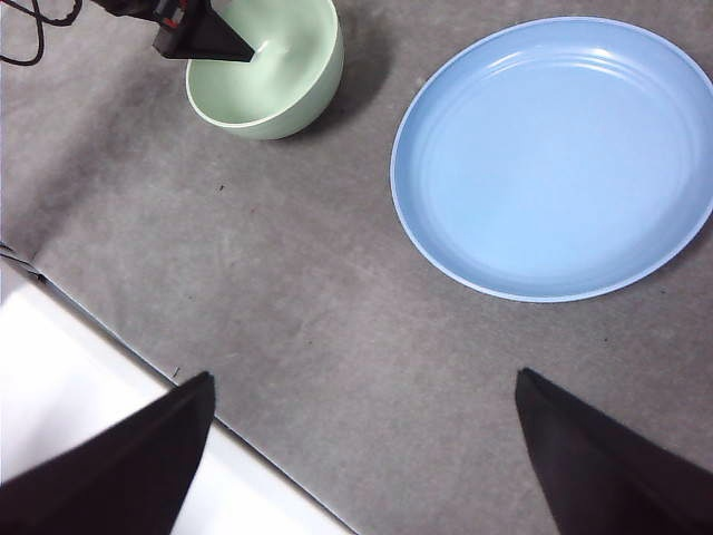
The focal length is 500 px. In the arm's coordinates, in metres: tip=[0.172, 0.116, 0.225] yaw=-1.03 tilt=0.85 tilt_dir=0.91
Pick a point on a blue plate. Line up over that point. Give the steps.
Blue plate: at (553, 155)
Where the gripper would land: (496, 444)
Error right in the picture ≈ 0.056 m
Error up in the picture ≈ 0.183 m
Picture right, in the arm's axes = (cos(yaw), sin(yaw)) = (cos(-1.03), sin(-1.03)) = (0.515, -0.857)
Picture up, in the arm's axes = (-sin(yaw), cos(yaw)) = (0.857, 0.515)
Move = error right × picture right + error up × picture up = 0.056 × (0.515, -0.857) + 0.183 × (0.857, 0.515) = (0.186, 0.046) m
Goal = tip + move = (0.172, 0.116) + (0.186, 0.046) = (0.358, 0.162) m
Distance to move = √(0.186² + 0.046²) = 0.192 m
Lined up already (within 0.02 m)? 0.192 ≥ 0.02, so no
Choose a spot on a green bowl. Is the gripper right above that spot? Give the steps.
Green bowl: at (269, 97)
Where the gripper would land: (496, 444)
Error right in the picture ≈ -0.163 m
Error up in the picture ≈ 0.287 m
Picture right, in the arm's axes = (cos(yaw), sin(yaw)) = (cos(-1.03), sin(-1.03)) = (0.515, -0.857)
Picture up, in the arm's axes = (-sin(yaw), cos(yaw)) = (0.857, 0.515)
Move = error right × picture right + error up × picture up = -0.163 × (0.515, -0.857) + 0.287 × (0.857, 0.515) = (0.162, 0.287) m
Goal = tip + move = (0.172, 0.116) + (0.162, 0.287) = (0.334, 0.403) m
Distance to move = √(0.162² + 0.287²) = 0.330 m
Lined up (within 0.02 m)? 0.330 ≥ 0.02, so no
